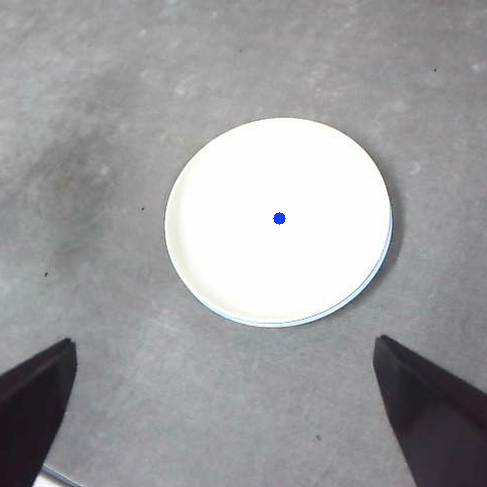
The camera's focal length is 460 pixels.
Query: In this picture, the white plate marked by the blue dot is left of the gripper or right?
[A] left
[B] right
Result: B
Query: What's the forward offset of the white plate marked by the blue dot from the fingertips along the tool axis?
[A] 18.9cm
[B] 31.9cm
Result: B
